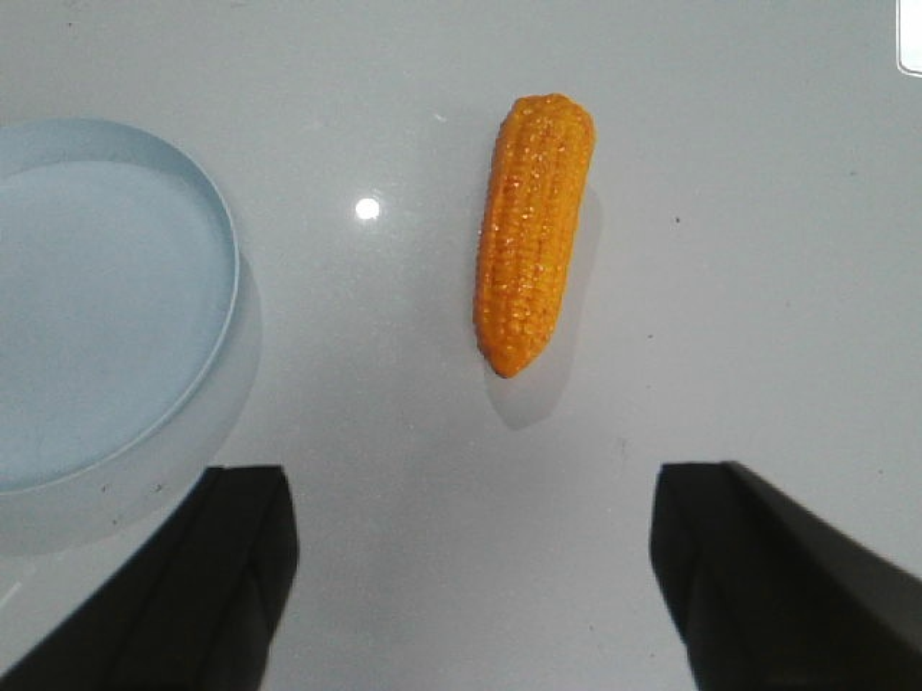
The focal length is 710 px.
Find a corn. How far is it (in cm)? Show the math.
Pixel: (545, 140)
Endpoints: (498, 374), (554, 96)
Apparent size = √((554 - 498)² + (374 - 96)²) = 284 px
True size ≈ 13.3 cm
Depth = focal length · true size / apparent size = 710 · 13.3 / 284 = 33.2 cm
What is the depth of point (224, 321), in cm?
33.3
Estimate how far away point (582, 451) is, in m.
0.312
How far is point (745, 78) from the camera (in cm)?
38.8
